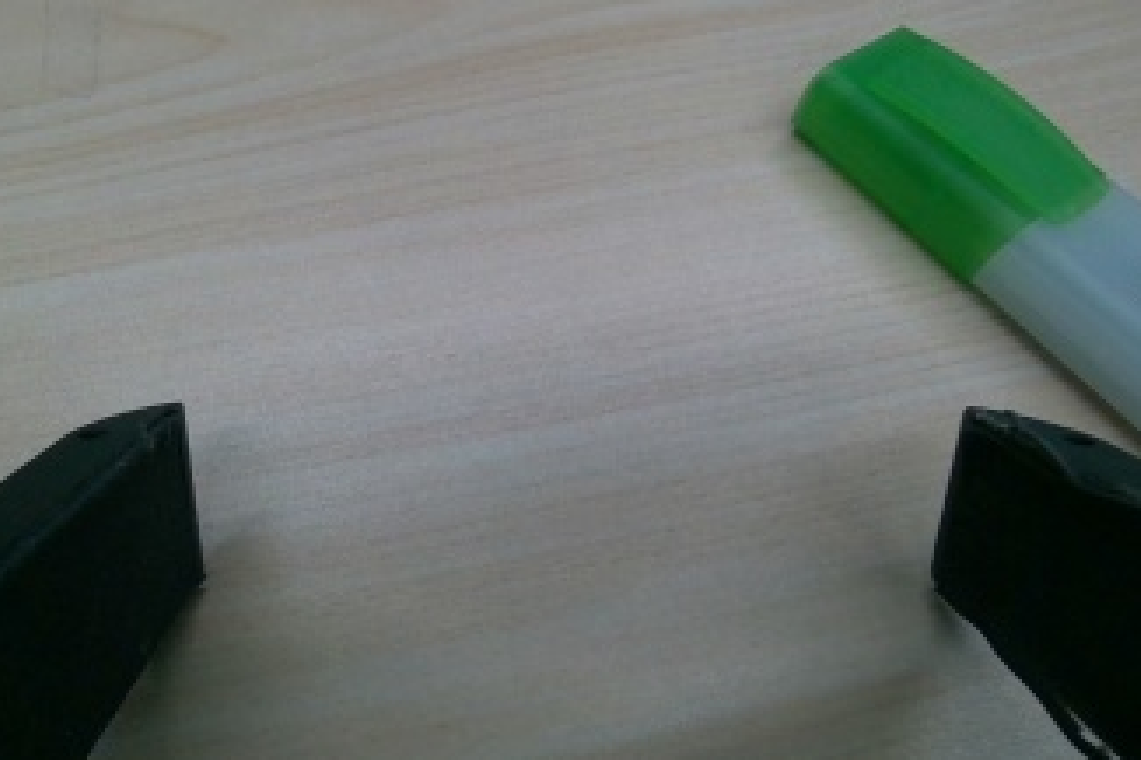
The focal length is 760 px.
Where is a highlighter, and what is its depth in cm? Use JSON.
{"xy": [1034, 267], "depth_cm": 10.4}
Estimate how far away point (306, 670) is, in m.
0.09
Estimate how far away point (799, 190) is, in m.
0.12
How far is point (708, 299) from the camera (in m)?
0.11
